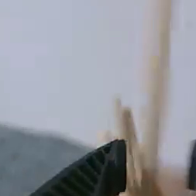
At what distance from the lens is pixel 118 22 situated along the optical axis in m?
0.308

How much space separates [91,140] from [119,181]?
28.3 centimetres

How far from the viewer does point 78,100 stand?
393 millimetres

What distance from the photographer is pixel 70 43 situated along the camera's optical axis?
349 mm

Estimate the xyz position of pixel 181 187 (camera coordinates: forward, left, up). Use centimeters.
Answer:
(34.0, -8.2, -8.8)

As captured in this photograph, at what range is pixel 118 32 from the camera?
0.315m

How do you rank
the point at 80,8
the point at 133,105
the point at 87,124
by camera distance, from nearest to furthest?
the point at 80,8 → the point at 133,105 → the point at 87,124

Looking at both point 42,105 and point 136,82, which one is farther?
point 42,105

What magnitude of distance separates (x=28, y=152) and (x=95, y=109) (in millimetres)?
85

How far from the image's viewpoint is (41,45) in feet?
1.209

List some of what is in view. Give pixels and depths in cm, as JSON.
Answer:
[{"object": "blurred wooden chopstick", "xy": [159, 11], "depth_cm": 28.3}]

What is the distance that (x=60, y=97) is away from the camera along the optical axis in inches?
15.85

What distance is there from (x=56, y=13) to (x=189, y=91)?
14.5 centimetres

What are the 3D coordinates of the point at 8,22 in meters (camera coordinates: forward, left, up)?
(0.370, 0.089, 0.076)

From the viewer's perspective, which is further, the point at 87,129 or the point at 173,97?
the point at 87,129

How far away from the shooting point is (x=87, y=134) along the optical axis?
0.409 m

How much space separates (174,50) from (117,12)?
60 millimetres

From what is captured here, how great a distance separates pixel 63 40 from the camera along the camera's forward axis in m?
0.351
